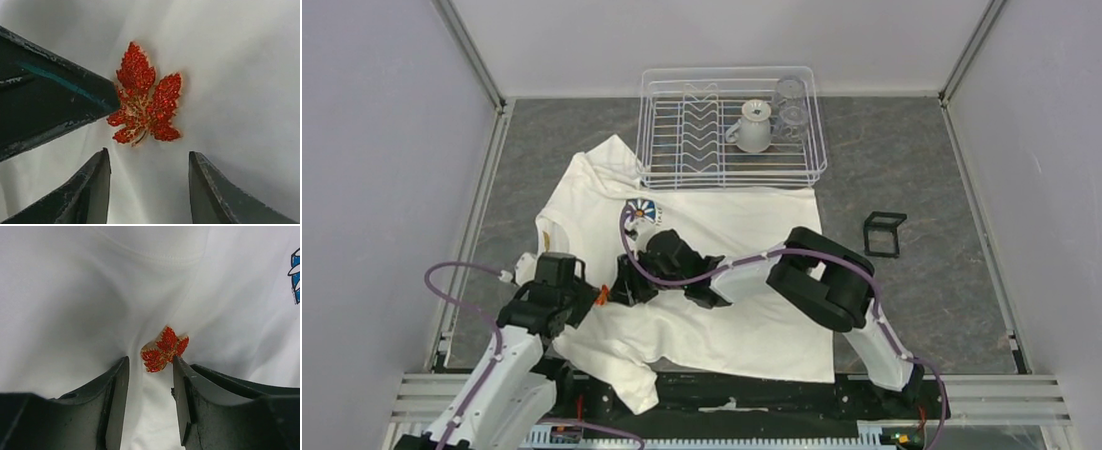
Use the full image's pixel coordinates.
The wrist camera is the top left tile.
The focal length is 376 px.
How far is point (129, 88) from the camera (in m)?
0.173
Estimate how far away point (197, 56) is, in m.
0.156
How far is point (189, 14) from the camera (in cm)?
16.0
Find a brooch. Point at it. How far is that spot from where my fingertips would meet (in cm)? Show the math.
Where the fingertips would meet: at (149, 161), depth ≈ 14.9 cm
Brooch: at (145, 108), depth ≈ 16.8 cm
Ahead = object depth - fingertip depth = 16.8 - 14.9 = 1.9 cm
Right of the fingertips ≈ -0.2 cm
Down from the fingertips ≈ -2.1 cm
Total distance = √(ahead² + right² + down²) = √(1.9² + (-0.2)² + (-2.1)²) = 2.8 cm
